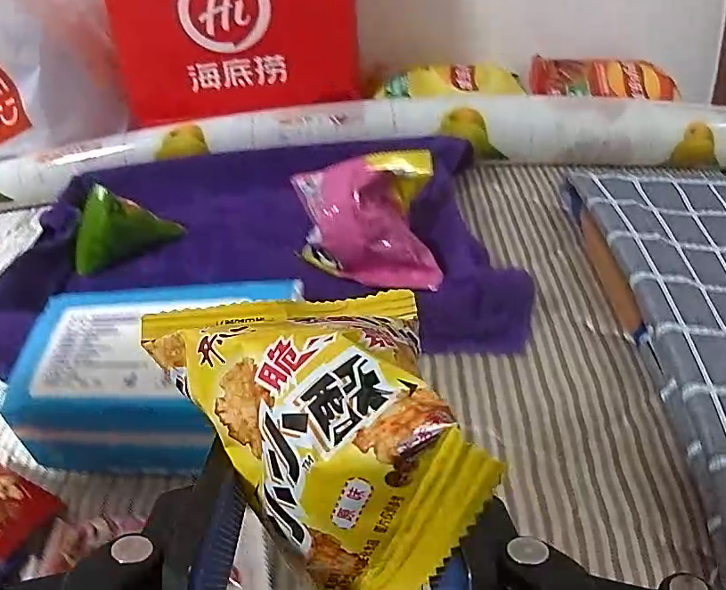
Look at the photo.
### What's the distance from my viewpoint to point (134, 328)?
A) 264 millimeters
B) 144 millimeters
A) 264 millimeters

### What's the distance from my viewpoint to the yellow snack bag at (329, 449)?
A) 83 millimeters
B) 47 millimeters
A) 83 millimeters

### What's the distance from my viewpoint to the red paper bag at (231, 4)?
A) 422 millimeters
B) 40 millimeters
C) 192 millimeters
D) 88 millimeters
A) 422 millimeters

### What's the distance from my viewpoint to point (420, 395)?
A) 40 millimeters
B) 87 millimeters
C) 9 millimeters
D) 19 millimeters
B) 87 millimeters

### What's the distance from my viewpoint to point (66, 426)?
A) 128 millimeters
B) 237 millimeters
B) 237 millimeters

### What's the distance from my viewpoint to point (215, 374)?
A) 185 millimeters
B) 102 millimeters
B) 102 millimeters

